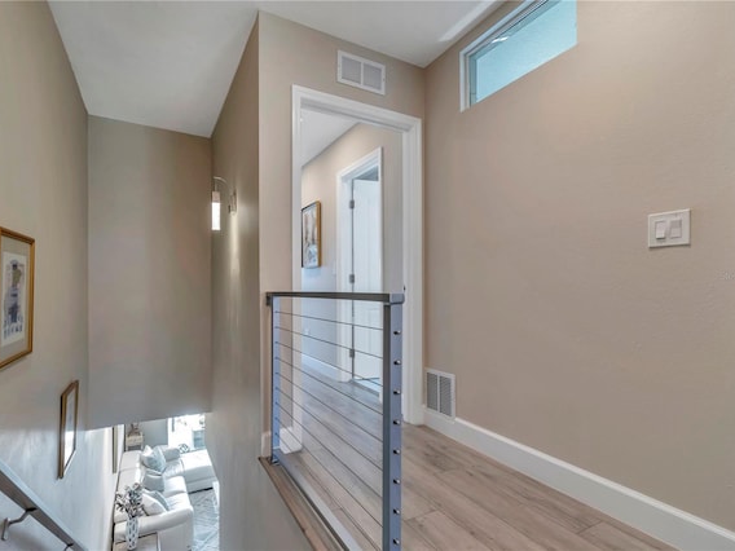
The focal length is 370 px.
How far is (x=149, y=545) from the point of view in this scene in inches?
198

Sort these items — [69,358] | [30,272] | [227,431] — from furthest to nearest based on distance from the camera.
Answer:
[227,431] → [69,358] → [30,272]

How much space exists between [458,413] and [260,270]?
5.10 feet

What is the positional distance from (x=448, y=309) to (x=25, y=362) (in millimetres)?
2421

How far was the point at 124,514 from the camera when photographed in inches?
212

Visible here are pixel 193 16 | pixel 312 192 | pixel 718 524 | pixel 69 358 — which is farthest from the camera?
pixel 312 192

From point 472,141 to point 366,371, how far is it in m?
2.54

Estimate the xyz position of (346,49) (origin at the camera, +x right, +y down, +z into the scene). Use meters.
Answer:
(-0.15, -1.52, 2.48)

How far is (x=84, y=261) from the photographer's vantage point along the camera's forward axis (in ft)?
11.2

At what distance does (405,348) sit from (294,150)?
158cm

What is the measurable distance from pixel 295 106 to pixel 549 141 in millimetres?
1462

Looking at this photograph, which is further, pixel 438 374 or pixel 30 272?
pixel 438 374

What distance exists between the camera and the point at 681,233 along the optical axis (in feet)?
4.81

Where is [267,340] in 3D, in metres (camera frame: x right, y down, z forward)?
(-0.62, 0.40, 2.23)

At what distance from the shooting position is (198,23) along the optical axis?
2343 mm

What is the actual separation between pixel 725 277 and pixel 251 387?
243 cm

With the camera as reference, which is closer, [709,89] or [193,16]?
[709,89]

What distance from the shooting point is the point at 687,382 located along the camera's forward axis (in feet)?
4.75

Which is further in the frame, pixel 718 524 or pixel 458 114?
pixel 458 114

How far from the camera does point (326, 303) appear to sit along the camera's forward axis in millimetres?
4128

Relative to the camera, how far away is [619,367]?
1.64 m

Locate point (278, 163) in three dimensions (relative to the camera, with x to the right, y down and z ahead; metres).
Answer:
(-0.55, -0.69, 2.24)

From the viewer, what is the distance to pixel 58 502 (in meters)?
2.34
